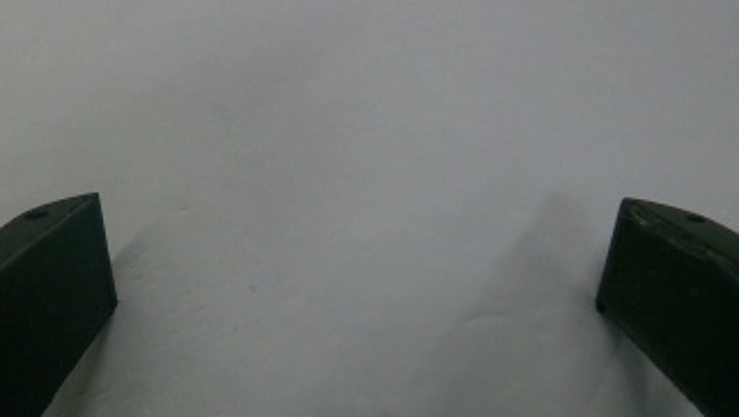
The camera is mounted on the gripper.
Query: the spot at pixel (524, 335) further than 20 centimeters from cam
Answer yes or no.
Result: no
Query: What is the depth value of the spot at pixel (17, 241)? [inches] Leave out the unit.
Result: 2.5
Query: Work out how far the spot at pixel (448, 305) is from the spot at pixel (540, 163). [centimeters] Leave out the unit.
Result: 4.1
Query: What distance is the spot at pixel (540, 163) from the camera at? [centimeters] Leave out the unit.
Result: 11.5
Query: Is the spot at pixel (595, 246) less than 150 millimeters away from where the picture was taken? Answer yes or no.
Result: yes
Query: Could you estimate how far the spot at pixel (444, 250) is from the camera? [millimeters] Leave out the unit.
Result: 103
